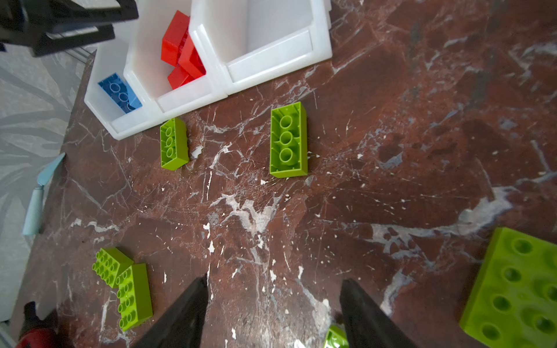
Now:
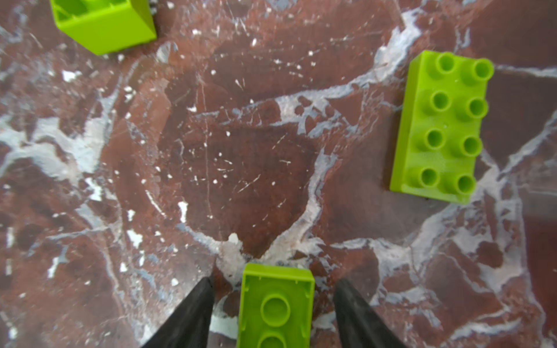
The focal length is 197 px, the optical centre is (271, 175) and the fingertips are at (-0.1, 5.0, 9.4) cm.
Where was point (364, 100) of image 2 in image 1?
[444, 245]
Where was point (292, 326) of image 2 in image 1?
out of view
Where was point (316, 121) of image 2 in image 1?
[399, 248]
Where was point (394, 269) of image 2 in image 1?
out of view
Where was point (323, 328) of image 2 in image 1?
out of view
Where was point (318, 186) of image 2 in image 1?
[392, 295]
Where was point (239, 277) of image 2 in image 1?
[324, 330]
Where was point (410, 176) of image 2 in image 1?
[475, 323]
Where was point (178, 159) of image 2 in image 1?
[304, 241]
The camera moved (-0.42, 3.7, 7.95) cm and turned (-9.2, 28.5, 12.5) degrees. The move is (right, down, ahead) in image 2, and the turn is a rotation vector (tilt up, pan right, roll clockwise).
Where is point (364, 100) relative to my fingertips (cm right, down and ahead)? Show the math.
Match in image 1: (444, 245)
Lens distortion: small, but non-square pixels can throw off triangulation
Estimated depth ≈ 10.1 cm
Right of the camera ≈ 4.8 cm
Down from the camera ≈ -3.6 cm
Offset = (right, down, depth) − fingertips = (4.8, -3.6, 10.1) − (-0.1, 5.0, 9.4) = (4.9, -8.6, 0.7) cm
Between the fingers? no
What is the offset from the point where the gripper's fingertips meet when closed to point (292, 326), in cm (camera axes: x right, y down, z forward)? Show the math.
Match in image 1: out of view, so can't triangulate
Estimated depth ≈ 8.8 cm
Right of the camera ≈ 1.0 cm
Down from the camera ≈ 6.3 cm
Offset = (right, down, depth) − fingertips = (1.0, 6.3, 8.8) − (-0.1, 5.0, 9.4) = (1.1, 1.3, -0.6) cm
Between the fingers? yes
